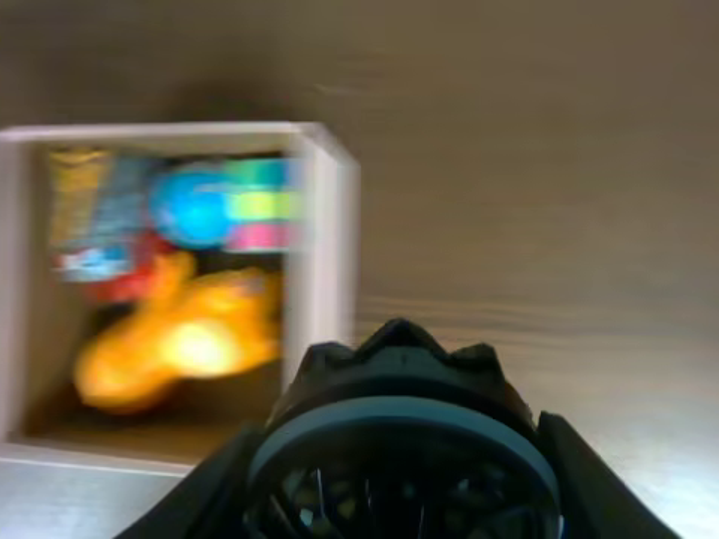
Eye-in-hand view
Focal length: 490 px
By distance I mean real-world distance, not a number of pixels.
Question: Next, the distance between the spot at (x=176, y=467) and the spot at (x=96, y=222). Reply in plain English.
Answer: roughly 5.9 in

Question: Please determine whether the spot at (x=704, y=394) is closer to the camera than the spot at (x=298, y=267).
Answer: no

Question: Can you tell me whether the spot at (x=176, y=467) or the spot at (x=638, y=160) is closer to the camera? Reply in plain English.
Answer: The spot at (x=176, y=467), by the look of it.

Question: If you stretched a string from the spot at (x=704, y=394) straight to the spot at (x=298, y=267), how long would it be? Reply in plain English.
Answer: My estimate is 10.7 in.

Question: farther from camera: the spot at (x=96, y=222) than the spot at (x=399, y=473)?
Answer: yes

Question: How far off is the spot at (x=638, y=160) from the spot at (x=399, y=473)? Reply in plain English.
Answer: It comes to 12.4 in.

